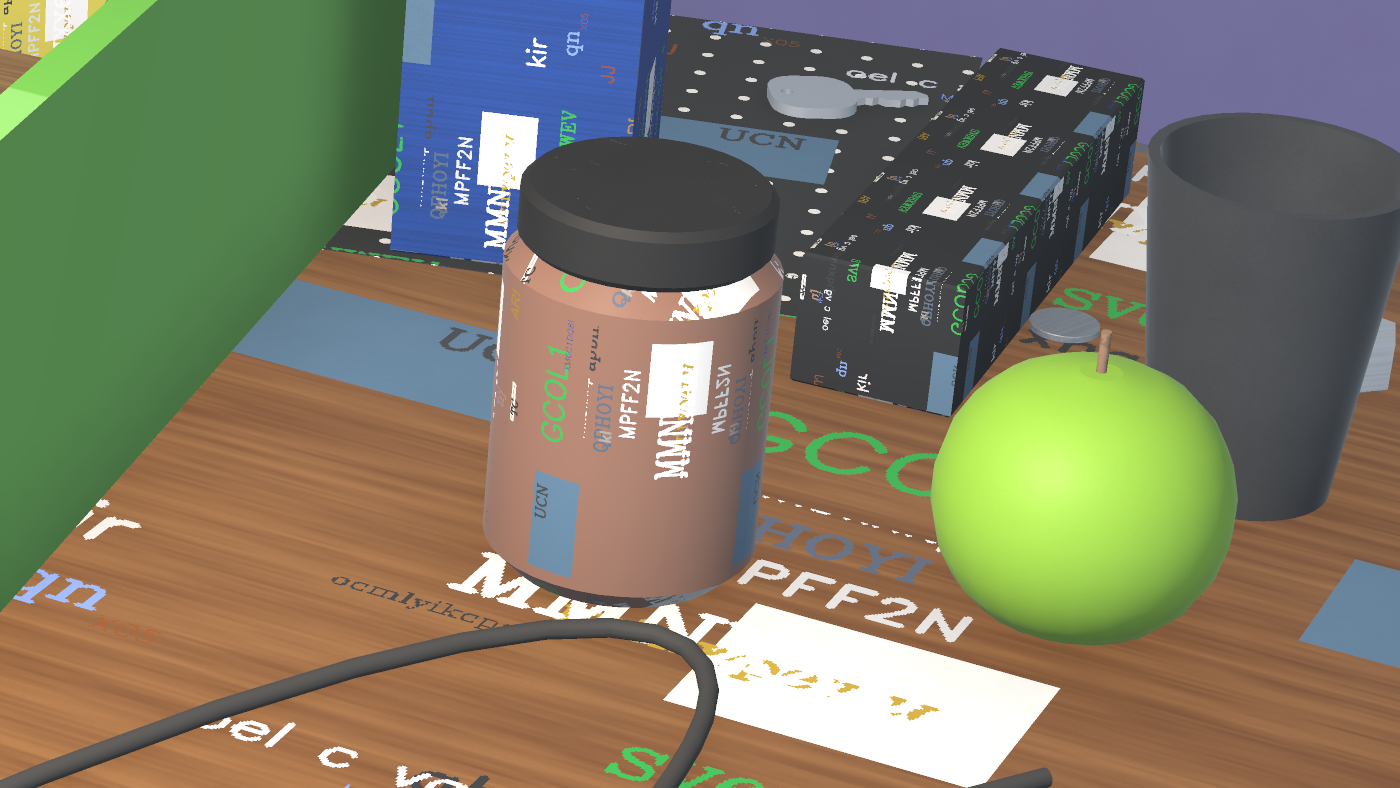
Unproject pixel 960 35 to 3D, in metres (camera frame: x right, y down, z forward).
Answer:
(0.099, -0.136, 1.745)

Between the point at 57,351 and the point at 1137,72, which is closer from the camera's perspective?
the point at 57,351

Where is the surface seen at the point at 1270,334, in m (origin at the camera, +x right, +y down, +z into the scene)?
(0.140, -0.015, 1.127)

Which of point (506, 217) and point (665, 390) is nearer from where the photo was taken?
point (665, 390)

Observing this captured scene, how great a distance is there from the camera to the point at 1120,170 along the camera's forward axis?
4.349ft

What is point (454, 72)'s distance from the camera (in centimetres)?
123.5

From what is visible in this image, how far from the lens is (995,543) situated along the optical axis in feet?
3.471

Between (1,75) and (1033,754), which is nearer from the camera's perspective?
(1033,754)

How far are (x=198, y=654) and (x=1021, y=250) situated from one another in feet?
0.946

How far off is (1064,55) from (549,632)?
713 mm

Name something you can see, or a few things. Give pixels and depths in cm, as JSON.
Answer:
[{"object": "key", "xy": [831, 97], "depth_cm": 138.4}, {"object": "coin", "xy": [1064, 325], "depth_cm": 125.1}]

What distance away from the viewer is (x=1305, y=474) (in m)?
1.153

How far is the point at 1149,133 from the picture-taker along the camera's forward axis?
1729 mm

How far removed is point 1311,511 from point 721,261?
0.651 ft

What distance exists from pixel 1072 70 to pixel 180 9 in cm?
32.6

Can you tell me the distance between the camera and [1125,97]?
1.313 metres

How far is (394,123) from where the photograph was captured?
4.281 feet

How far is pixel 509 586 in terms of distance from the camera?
42.87 inches
